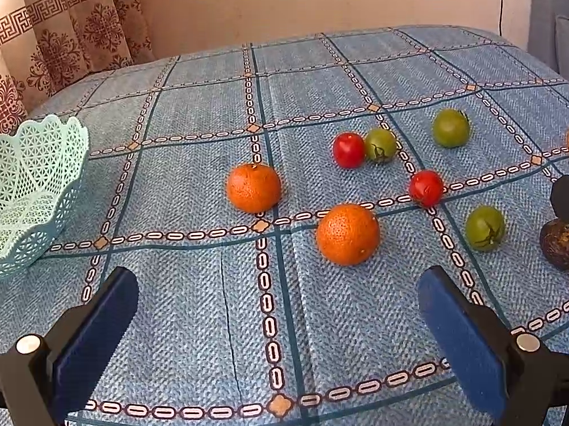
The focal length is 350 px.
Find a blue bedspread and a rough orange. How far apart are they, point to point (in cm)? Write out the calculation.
Blue bedspread: pixel (277, 391), depth: about 15.7 cm
Rough orange: pixel (350, 230), depth: about 19.6 cm
Offset across the image: about 9.1 cm
Depth offset = 19.6 - 15.7 = 3.9 cm
Total distance = sqrt(offset across the image^2 + depth offset^2) = sqrt(9.1^2 + 3.9^2) = 9.9 cm
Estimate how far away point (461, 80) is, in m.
0.37
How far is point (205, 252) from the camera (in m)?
0.24
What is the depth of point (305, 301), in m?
0.20
